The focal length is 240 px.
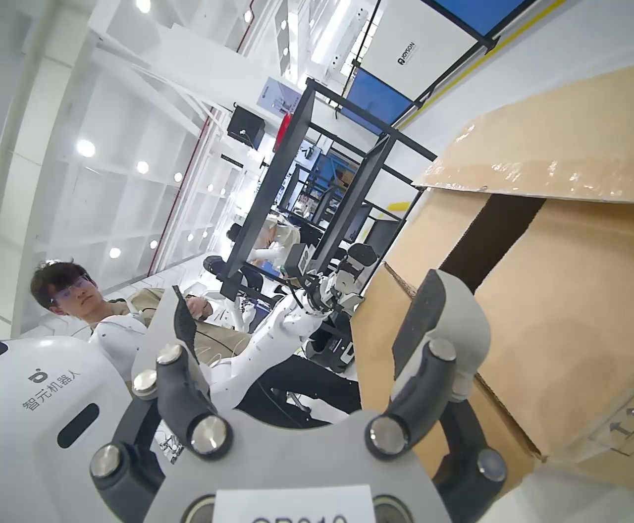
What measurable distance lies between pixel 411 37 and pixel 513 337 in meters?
3.231

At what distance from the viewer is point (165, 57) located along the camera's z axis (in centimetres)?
305.3

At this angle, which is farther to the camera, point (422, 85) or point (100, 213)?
point (100, 213)

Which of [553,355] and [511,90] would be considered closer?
[553,355]

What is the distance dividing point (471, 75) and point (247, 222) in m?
2.752

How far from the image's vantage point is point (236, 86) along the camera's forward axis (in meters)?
3.169

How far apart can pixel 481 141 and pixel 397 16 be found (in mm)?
2917

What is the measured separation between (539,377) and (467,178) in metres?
0.203

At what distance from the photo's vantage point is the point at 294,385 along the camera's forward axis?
0.985 metres

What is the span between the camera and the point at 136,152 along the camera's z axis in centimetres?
427.2

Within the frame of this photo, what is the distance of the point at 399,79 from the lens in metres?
2.763

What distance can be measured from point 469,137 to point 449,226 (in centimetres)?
13.1

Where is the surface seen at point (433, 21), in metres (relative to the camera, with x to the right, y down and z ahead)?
(1.148, -2.250, 1.953)

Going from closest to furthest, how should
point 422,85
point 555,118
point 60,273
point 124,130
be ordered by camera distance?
point 555,118 < point 60,273 < point 422,85 < point 124,130

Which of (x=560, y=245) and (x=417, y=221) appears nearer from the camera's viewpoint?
(x=560, y=245)

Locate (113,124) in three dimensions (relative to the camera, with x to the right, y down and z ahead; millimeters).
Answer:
(-3112, -2261, 3586)

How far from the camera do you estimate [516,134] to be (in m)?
0.209

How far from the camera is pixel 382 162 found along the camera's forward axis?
86.9 centimetres

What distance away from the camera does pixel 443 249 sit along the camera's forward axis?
10.00 inches

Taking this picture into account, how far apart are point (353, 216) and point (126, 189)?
525.8 centimetres

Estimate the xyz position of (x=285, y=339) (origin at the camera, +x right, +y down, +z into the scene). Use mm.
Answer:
(-58, 177, 575)

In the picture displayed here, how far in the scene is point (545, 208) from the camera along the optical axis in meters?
0.162

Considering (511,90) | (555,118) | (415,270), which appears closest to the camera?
(555,118)
